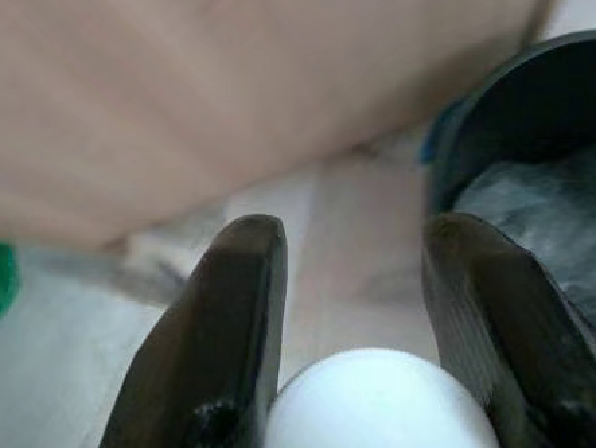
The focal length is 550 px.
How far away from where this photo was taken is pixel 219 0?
31.7 cm

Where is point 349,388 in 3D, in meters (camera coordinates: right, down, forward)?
(0.006, 0.019, 0.064)

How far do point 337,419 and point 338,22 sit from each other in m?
0.369

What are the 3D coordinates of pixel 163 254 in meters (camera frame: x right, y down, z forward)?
(-0.194, 0.044, 0.796)

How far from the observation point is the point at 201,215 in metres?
0.788

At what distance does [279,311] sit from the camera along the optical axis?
8.2 cm

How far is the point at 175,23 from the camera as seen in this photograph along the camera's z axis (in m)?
0.323

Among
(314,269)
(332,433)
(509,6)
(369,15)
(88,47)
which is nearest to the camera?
(332,433)

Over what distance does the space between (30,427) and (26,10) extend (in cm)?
74.6

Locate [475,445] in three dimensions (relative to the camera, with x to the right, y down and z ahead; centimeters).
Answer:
(2.0, 2.5, 6.1)

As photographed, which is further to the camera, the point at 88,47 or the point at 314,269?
the point at 314,269

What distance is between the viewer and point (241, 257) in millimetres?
73

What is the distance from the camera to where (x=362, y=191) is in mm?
742

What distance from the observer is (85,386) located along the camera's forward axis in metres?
0.817

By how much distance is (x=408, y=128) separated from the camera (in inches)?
29.20

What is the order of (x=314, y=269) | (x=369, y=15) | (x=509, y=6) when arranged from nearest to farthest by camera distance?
(x=369, y=15)
(x=509, y=6)
(x=314, y=269)

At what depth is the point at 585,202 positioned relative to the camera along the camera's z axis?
588 mm

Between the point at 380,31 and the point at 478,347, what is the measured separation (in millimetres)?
396

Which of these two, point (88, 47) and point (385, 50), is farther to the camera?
point (385, 50)

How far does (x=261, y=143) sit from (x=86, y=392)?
487 mm

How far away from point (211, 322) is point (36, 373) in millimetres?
890
